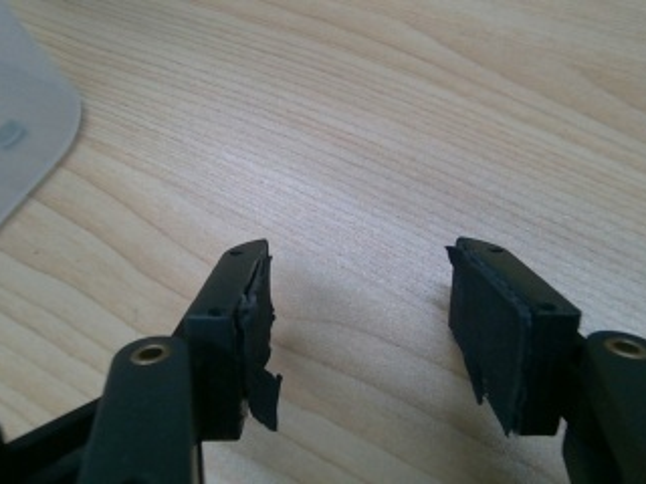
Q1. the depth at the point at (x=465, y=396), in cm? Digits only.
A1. 10.0

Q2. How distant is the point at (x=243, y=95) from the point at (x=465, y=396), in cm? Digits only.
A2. 11.8

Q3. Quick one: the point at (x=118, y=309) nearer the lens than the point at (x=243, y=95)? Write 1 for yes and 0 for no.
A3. 1

